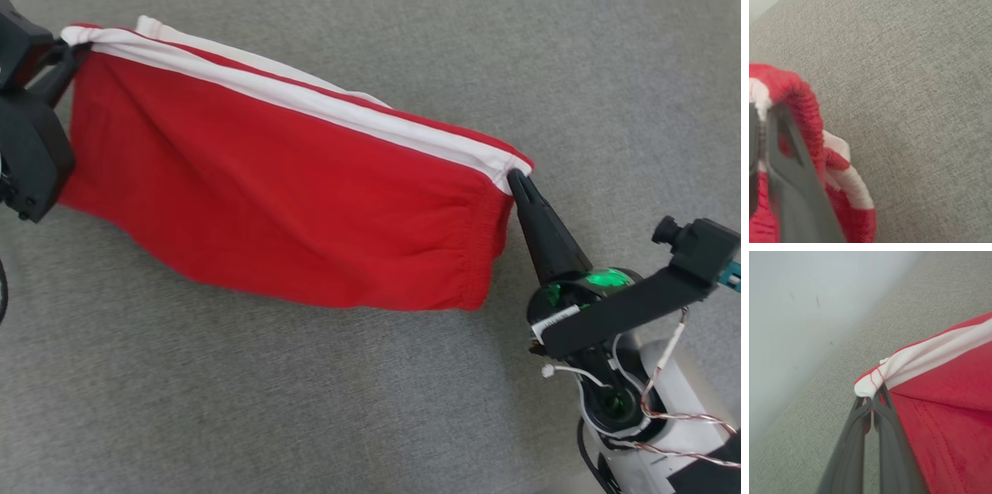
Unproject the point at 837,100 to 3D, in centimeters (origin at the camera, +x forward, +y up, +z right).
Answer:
(19.5, 1.1, -1.8)

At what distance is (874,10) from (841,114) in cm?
7.8

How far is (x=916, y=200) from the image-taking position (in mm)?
146

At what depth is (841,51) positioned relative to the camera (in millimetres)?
218

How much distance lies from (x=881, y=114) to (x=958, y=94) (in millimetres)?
34

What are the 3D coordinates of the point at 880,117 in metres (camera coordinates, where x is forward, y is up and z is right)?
(0.174, 0.002, 0.004)

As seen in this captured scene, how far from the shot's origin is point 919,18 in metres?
0.200

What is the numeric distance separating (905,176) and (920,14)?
94 millimetres

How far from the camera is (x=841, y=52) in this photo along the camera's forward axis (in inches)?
8.56

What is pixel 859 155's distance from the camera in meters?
0.168

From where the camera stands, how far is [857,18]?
23.0 centimetres

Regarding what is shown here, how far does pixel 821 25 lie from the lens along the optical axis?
0.250 meters

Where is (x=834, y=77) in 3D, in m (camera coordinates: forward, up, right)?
(0.208, 0.026, -0.021)

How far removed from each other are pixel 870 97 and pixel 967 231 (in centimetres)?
7.8

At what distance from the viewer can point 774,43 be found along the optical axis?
0.277m

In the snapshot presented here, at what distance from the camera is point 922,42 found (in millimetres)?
188
